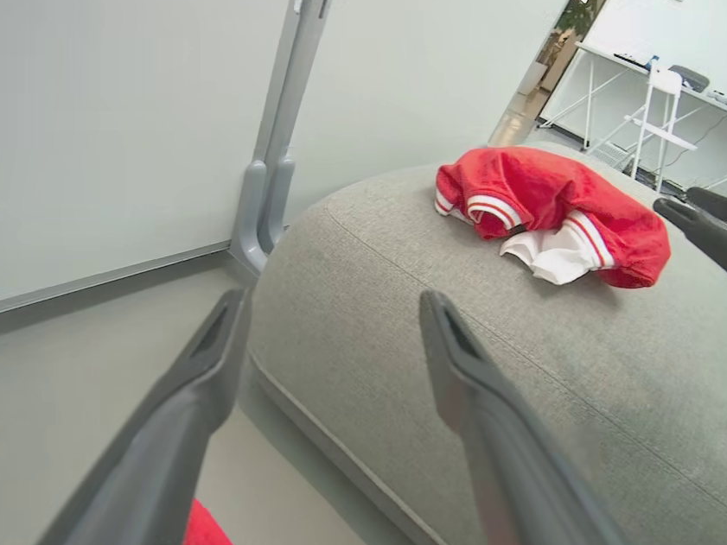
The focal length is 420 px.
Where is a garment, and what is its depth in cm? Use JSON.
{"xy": [545, 207], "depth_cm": 41.0}
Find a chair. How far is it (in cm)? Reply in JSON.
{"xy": [666, 82], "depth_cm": 258.0}
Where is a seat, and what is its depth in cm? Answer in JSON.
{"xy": [379, 386], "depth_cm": 41.3}
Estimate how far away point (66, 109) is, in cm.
44.0
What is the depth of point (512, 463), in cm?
6.5
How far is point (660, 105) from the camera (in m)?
3.017
